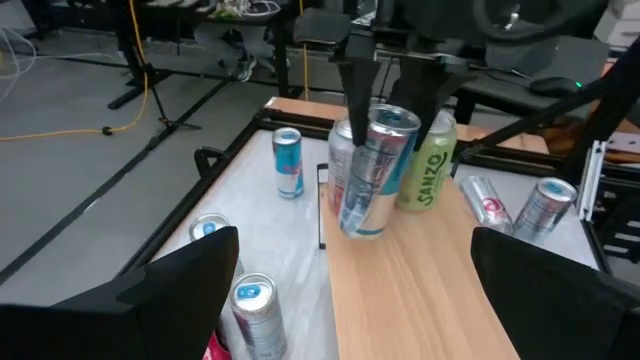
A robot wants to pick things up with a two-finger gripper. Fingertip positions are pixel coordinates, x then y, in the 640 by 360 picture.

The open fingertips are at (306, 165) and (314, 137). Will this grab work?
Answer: No

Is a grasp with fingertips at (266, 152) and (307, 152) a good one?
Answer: Yes

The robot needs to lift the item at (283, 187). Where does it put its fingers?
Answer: [[267, 152], [306, 148]]

